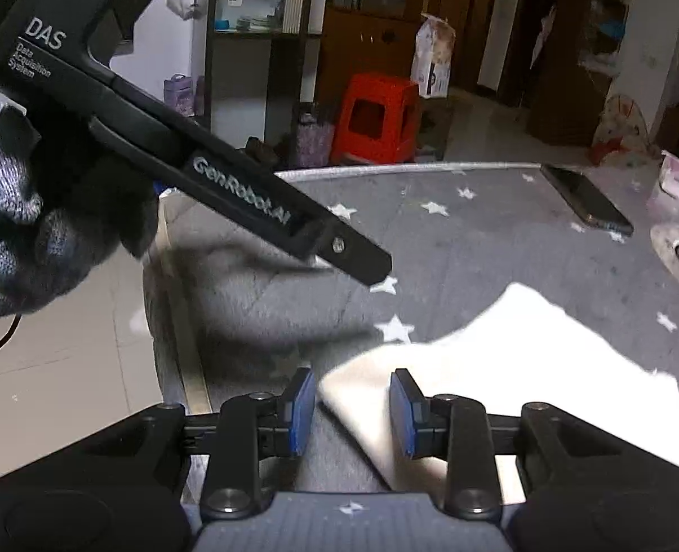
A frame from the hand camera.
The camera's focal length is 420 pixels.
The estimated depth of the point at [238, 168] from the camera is 12.0 centimetres.
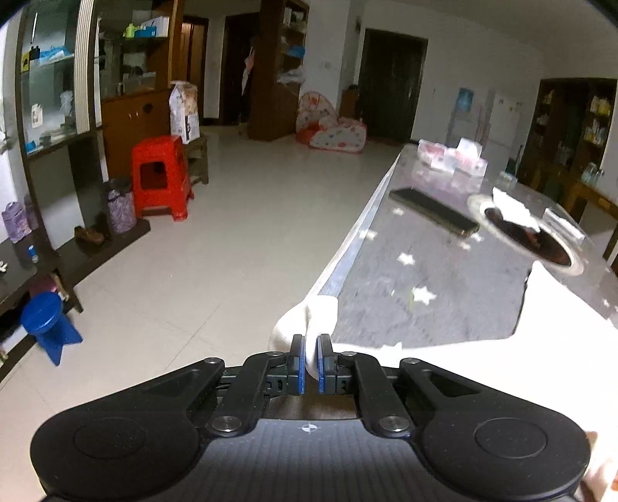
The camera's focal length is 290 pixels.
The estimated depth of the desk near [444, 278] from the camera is 30.9 centimetres.
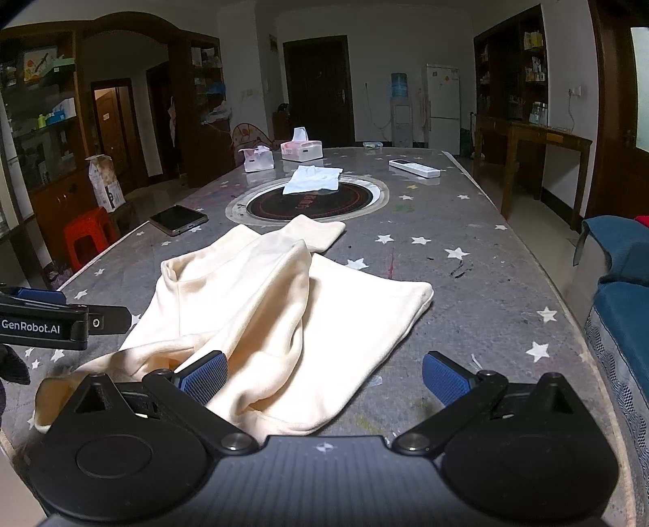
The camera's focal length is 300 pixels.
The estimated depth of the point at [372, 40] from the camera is 349.9 centimetres.
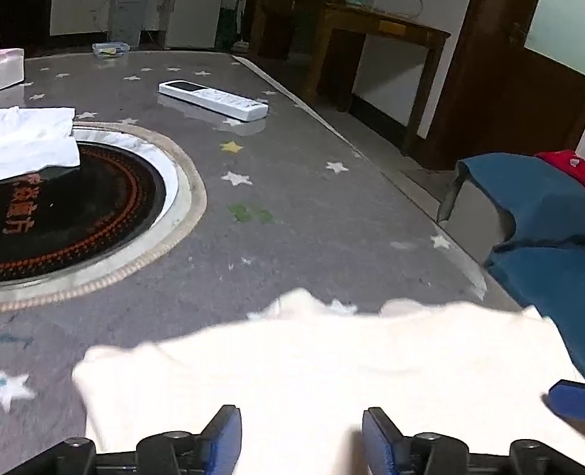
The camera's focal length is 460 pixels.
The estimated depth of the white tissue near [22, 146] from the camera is 38.4 centimetres.
